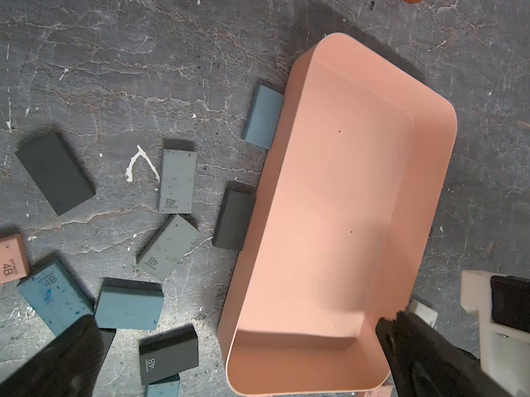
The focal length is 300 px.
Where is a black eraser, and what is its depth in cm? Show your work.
Pixel: (170, 350)
Endpoints: (140, 363), (197, 345)
Span in pixels = √((197 − 140)² + (363 − 345)²) = 60 px
Actual span ≈ 4.3 cm
Depth = focal length × actual span / span in pixels = 300 × 4.3 / 60 = 21.5 cm
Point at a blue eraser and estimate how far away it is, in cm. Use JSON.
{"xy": [48, 289], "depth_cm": 19.1}
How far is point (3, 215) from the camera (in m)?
0.19
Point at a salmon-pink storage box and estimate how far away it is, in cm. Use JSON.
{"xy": [361, 151], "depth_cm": 29.5}
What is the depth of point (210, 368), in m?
0.26
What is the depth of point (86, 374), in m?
0.09
